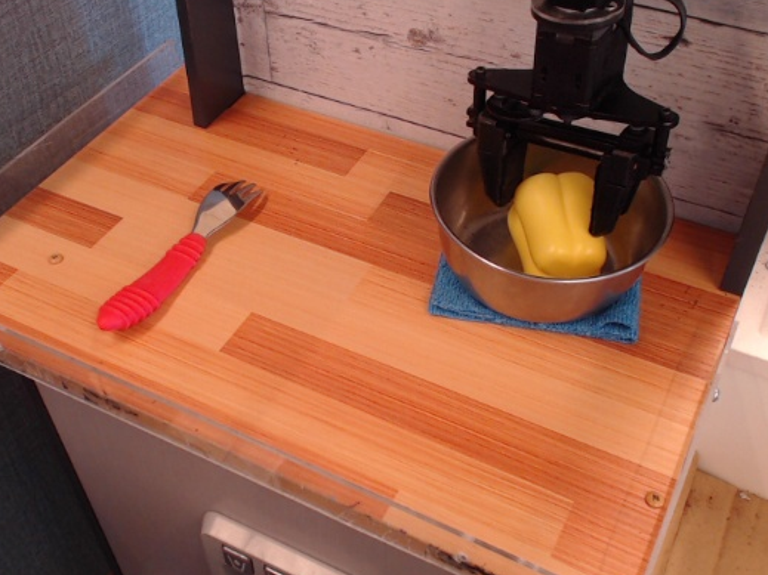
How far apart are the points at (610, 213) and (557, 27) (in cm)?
9.6
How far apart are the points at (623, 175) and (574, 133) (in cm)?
3.3
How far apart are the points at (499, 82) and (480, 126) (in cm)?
2.3
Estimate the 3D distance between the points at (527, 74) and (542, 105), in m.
0.03
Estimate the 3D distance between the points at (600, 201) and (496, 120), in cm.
6.3
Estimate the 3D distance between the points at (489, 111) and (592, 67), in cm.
6.1
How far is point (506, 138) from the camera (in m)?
0.44
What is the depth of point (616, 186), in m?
0.42
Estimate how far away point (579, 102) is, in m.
0.41
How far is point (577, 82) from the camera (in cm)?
40.0
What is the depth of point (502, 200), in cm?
46.5
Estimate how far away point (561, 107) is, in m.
0.41
